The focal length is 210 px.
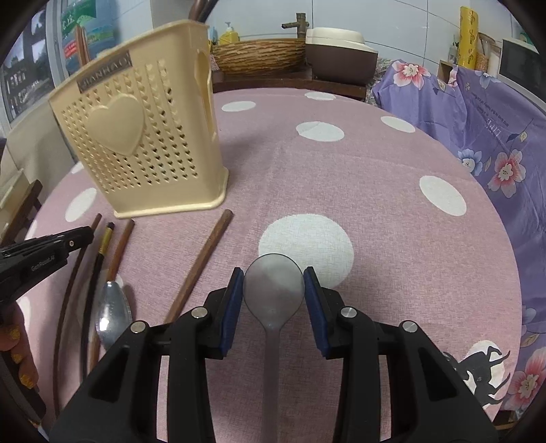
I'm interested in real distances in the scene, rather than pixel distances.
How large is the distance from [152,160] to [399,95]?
669mm

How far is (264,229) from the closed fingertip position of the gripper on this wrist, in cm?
4.8

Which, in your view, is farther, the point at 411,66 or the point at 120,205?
the point at 411,66

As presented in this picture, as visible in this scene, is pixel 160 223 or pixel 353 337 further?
pixel 160 223

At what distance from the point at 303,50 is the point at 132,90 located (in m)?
0.760

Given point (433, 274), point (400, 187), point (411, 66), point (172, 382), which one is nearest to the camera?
point (172, 382)

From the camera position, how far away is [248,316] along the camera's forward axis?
0.122m

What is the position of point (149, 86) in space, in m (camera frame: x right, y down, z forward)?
(-0.078, -0.084, 0.095)

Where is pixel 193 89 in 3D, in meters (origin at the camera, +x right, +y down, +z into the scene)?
(-0.052, -0.084, 0.109)

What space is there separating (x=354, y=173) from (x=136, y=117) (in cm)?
21.0

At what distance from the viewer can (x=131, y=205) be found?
17.7 centimetres

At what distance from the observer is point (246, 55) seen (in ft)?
1.779

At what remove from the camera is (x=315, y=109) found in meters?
0.345

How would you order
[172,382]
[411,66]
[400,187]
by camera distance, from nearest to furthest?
1. [172,382]
2. [400,187]
3. [411,66]

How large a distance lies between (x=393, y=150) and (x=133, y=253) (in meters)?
0.330

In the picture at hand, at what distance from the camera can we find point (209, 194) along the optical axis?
0.582ft

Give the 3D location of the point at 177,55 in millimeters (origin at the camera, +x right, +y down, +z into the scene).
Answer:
(-56, -96, 84)

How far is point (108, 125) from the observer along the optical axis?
0.107m

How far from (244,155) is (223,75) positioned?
27.64 inches

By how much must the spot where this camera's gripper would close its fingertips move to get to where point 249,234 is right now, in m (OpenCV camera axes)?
(-0.020, -0.025, 0.035)

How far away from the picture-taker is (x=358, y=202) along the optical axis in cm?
18.2

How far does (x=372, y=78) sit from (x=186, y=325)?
749 mm

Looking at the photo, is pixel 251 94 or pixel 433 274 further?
pixel 251 94

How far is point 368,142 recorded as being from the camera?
0.848 ft

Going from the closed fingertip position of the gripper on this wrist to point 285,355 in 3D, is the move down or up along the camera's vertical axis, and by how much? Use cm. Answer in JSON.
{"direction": "down", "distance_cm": 4.3}

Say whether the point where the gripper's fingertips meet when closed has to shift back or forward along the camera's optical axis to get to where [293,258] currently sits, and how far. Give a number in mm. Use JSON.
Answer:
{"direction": "forward", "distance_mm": 19}

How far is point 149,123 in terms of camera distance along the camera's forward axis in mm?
117
